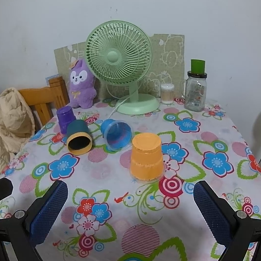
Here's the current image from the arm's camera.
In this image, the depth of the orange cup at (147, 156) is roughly 259 millimetres.
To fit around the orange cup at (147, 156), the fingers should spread 59 millimetres.
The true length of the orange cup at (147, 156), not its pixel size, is 92 millimetres.
